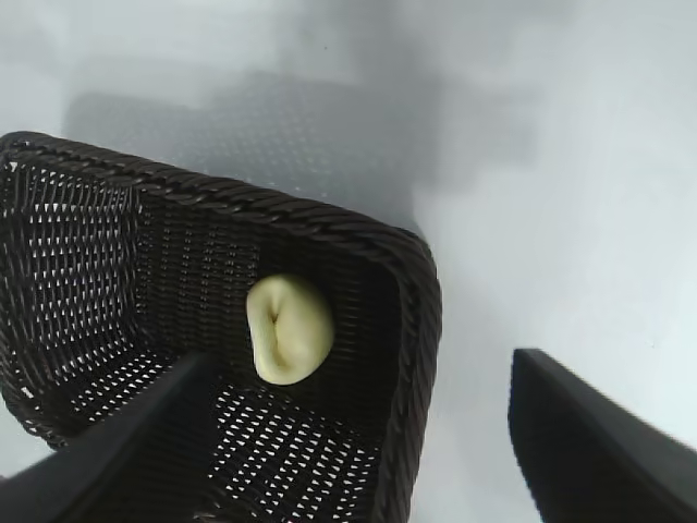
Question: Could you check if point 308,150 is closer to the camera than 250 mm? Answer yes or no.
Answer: no

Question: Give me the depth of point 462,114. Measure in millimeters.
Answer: about 316 mm

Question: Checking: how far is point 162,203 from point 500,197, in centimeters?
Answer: about 23.8 cm

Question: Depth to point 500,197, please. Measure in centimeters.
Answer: about 31.1 cm

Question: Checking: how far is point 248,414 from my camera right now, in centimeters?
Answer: about 37.4 cm

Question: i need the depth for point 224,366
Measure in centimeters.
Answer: about 39.5 cm

